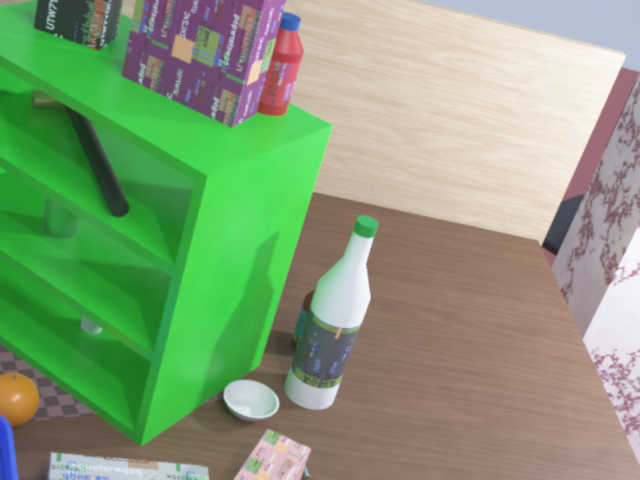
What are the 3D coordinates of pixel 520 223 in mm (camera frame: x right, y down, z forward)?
(415, -34, 2170)

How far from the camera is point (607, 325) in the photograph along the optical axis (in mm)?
2187

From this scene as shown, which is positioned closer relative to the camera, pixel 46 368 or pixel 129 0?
pixel 46 368

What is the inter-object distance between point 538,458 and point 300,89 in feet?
2.714

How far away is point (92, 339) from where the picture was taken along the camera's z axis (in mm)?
1497

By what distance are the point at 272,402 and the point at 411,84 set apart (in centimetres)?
77.3

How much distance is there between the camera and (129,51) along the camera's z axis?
4.286ft

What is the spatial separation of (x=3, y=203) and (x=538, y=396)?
2.916 feet

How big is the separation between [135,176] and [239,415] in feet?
1.164

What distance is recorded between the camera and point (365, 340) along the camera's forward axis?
67.21 inches

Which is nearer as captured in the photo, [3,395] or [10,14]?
[3,395]

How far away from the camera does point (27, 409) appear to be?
130.3cm

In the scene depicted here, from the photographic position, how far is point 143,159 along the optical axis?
1.435 meters

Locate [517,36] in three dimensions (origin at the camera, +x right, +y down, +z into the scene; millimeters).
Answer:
(369, -380, 1957)

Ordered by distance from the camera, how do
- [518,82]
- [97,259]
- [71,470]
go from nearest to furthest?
[71,470] < [97,259] < [518,82]

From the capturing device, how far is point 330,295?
143.2cm

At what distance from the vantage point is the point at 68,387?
1405mm
